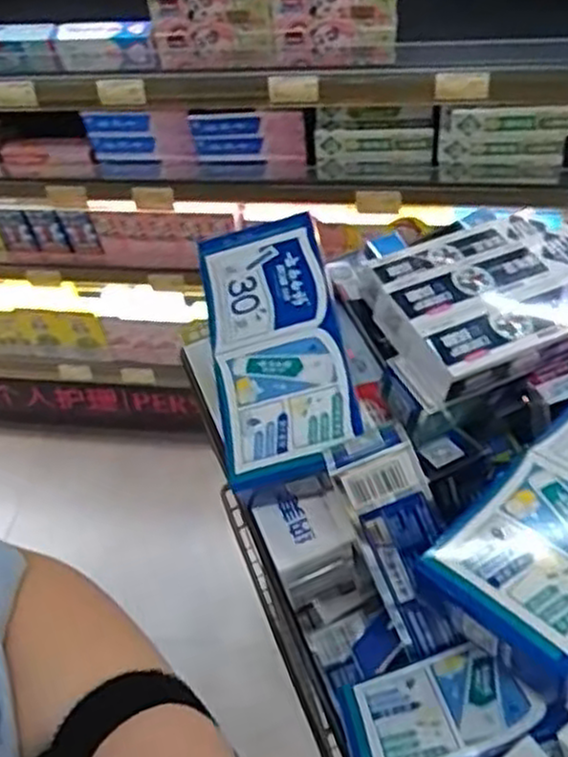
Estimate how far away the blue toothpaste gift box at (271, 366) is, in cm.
60.1
